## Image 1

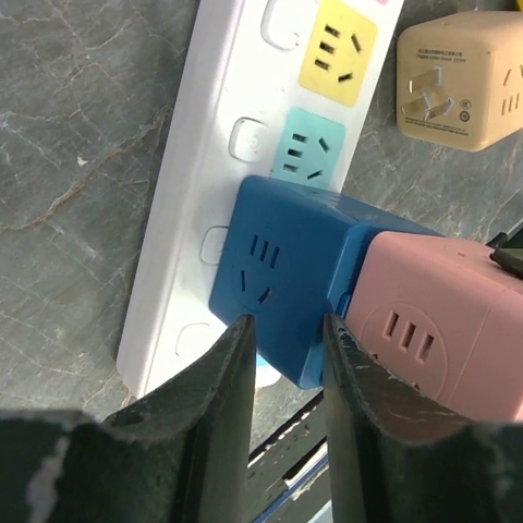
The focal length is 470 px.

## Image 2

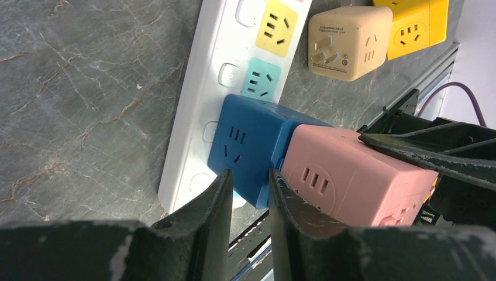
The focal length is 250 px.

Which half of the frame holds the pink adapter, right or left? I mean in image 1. right
